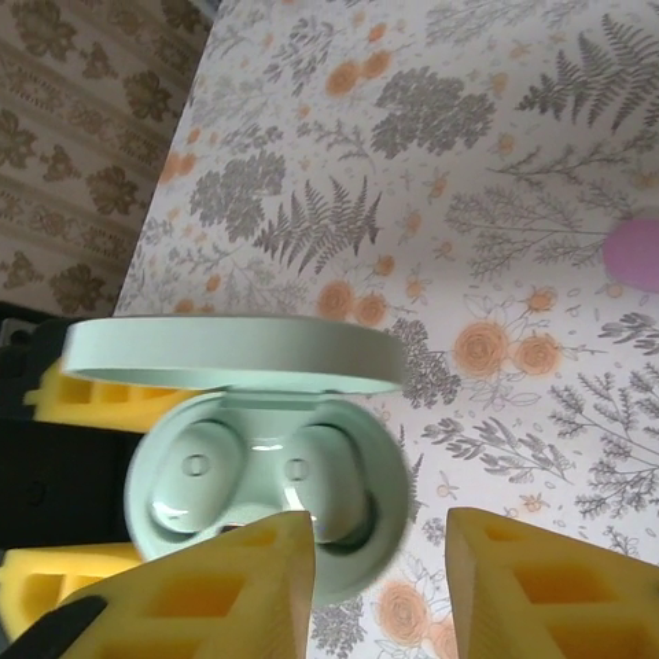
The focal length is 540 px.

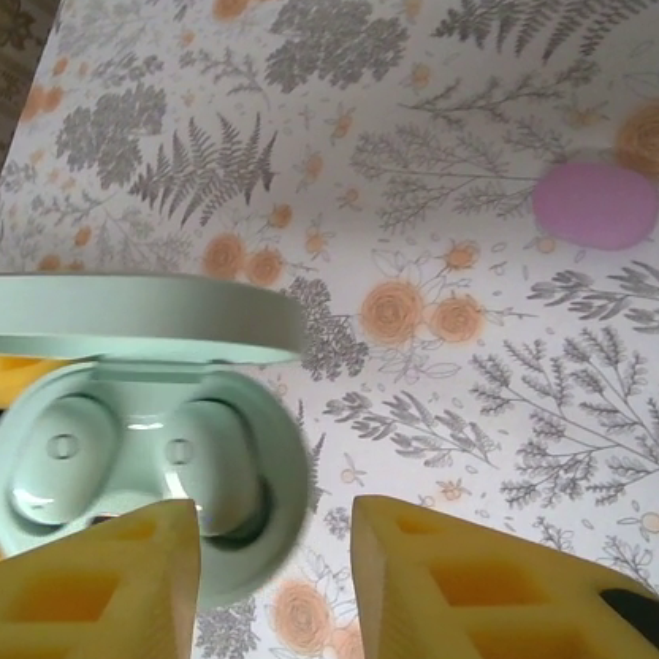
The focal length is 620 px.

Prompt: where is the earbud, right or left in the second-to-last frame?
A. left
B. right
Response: A. left

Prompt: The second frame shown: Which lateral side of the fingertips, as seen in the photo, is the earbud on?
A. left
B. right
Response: A. left

